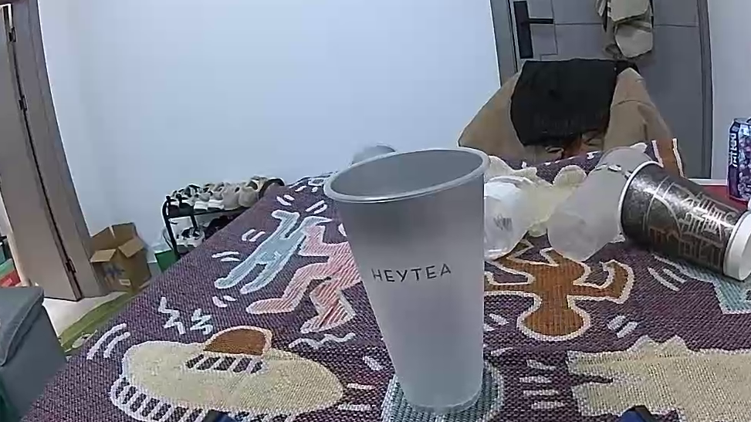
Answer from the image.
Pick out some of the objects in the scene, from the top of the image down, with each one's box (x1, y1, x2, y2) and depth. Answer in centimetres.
- clear plastic cup: [547, 144, 651, 262]; 43.2 cm
- clear plastic cup: [324, 148, 489, 409]; 21.6 cm
- clear plastic cup: [484, 176, 534, 260]; 46.0 cm
- cardboard box: [90, 223, 151, 292]; 233.8 cm

